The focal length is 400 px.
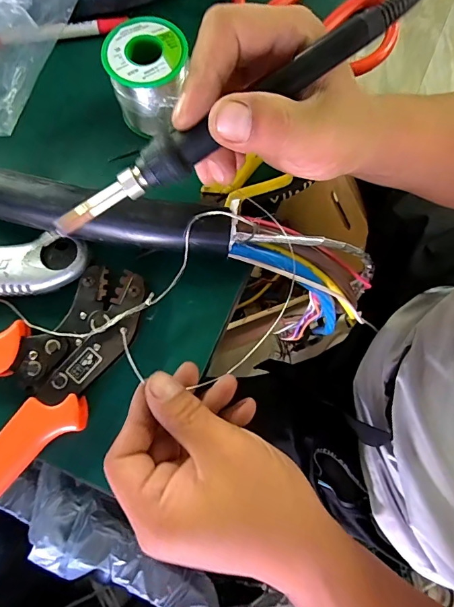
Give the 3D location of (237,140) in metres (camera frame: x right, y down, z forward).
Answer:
(0.004, -0.070, 0.167)

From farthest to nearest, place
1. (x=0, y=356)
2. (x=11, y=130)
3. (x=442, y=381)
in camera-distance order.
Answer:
(x=442, y=381), (x=11, y=130), (x=0, y=356)

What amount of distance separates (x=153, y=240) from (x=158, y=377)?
0.08 metres

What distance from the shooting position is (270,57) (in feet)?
0.57

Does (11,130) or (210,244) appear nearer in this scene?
(210,244)

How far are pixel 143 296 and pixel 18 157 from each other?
0.14 meters

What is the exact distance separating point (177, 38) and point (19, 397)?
0.806 feet

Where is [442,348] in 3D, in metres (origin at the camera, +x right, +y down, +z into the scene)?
(0.181, 0.036, 0.341)

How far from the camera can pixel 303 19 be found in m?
0.17

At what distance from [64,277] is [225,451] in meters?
0.15

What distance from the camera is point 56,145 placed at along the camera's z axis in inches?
11.44

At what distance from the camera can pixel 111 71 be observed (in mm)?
245

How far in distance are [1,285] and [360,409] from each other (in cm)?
37.2

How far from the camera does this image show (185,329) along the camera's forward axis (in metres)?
0.27

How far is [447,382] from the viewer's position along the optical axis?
0.32 metres

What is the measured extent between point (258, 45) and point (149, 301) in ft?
0.51

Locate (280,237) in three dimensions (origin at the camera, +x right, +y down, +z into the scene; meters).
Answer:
(0.034, -0.044, 0.258)

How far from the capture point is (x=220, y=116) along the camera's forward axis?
0.16 meters

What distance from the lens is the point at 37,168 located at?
287 millimetres

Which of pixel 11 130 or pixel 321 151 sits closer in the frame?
pixel 321 151

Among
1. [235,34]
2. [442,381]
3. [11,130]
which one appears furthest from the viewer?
[442,381]

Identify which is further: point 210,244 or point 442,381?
point 442,381

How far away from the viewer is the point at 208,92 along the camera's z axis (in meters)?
0.17
